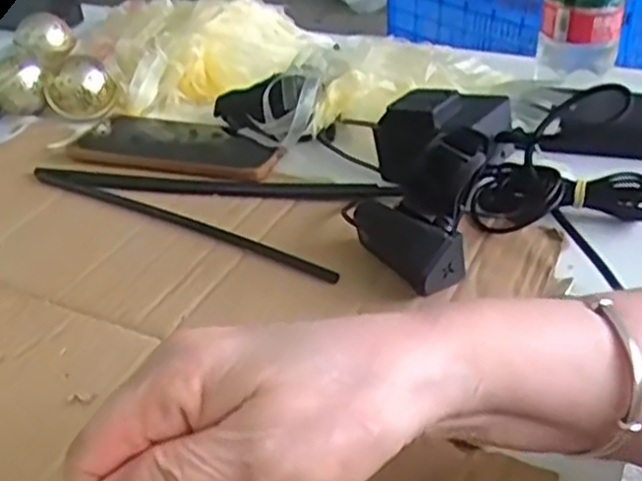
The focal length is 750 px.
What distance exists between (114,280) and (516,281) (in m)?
0.252

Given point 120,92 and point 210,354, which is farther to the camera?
point 120,92

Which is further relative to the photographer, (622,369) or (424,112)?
(424,112)

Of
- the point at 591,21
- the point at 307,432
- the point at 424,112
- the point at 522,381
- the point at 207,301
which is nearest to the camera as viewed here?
the point at 307,432

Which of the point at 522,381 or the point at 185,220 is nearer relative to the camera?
the point at 522,381

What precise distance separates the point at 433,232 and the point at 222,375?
0.817 ft

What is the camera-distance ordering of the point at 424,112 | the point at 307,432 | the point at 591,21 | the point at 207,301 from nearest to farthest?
the point at 307,432 < the point at 207,301 < the point at 424,112 < the point at 591,21

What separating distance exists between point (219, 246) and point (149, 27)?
363 mm

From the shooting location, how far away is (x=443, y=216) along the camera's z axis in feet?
1.455

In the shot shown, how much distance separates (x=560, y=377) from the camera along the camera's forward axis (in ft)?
0.818

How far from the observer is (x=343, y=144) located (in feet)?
2.093

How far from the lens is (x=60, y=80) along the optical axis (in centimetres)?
68.0

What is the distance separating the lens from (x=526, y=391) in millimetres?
244

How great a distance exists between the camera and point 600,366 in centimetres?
25.3

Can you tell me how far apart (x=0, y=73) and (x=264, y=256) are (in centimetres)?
36.9

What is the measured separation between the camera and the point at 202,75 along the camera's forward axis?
70.1 cm

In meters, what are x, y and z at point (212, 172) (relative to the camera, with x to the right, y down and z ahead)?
(-0.084, -0.053, 0.584)

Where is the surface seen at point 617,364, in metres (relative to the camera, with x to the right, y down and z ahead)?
(0.101, 0.042, 0.254)

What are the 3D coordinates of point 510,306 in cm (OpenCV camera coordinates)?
(6.4, 2.3, 25.4)

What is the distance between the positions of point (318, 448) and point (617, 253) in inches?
14.44

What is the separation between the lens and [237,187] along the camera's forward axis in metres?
0.560

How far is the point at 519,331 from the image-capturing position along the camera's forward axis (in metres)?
0.247

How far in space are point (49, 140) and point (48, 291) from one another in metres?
0.208
